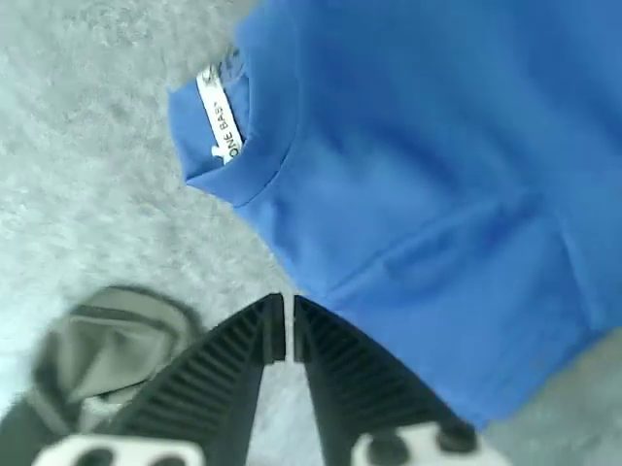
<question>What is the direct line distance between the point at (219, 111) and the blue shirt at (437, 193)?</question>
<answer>10.5 cm</answer>
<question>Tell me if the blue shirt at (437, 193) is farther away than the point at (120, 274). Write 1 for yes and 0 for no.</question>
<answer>0</answer>
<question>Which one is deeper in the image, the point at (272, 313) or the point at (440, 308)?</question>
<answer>the point at (440, 308)</answer>
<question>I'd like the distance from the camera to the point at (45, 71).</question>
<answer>21.3 cm</answer>
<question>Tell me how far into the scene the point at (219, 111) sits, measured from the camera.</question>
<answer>20.2 cm</answer>
